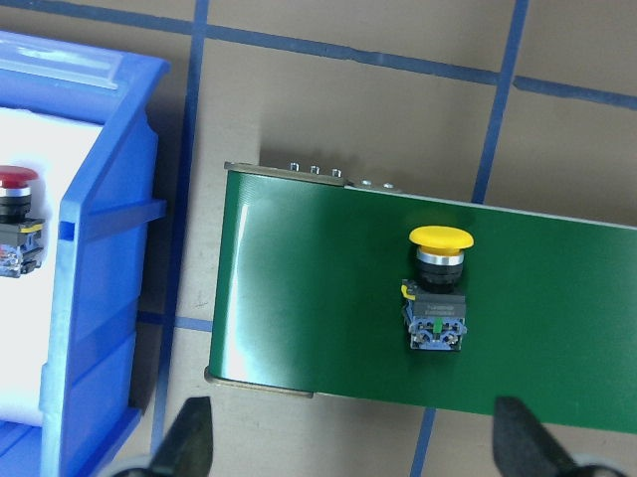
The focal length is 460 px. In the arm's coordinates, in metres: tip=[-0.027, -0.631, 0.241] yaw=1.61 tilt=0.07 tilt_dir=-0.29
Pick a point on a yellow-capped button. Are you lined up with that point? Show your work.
Yellow-capped button: pixel (436, 238)
Where the gripper would land: (343, 281)
Gap right in the image: about 0.060 m
Gap up in the image: about 0.034 m
Image right, in the arm's axes = (cos(yaw), sin(yaw)) = (cos(1.61), sin(1.61)) = (-0.039, 0.999)
Image up, in the arm's axes = (-sin(yaw), cos(yaw)) = (-0.999, -0.039)
Move = gap right * image right + gap up * image up = 0.060 * (-0.039, 0.999) + 0.034 * (-0.999, -0.039) = (-0.036, 0.059) m
Target = tip + move = (-0.027, -0.631) + (-0.036, 0.059) = (-0.063, -0.572) m
Length of the move = sqrt((-0.036)^2 + 0.059^2) = 0.069 m
Lined up (within 0.02 m)? 0.069 >= 0.02, so no
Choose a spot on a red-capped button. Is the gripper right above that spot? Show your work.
Red-capped button: pixel (14, 176)
Where the gripper would land: (343, 281)
Gap right in the image: about -0.246 m
Gap up in the image: about 0.077 m
Image right, in the arm's axes = (cos(yaw), sin(yaw)) = (cos(1.61), sin(1.61)) = (-0.039, 0.999)
Image up, in the arm's axes = (-sin(yaw), cos(yaw)) = (-0.999, -0.039)
Move = gap right * image right + gap up * image up = -0.246 * (-0.039, 0.999) + 0.077 * (-0.999, -0.039) = (-0.067, -0.249) m
Target = tip + move = (-0.027, -0.631) + (-0.067, -0.249) = (-0.094, -0.880) m
Length of the move = sqrt((-0.067)^2 + (-0.249)^2) = 0.258 m
Lined up (within 0.02 m)? 0.258 >= 0.02, so no
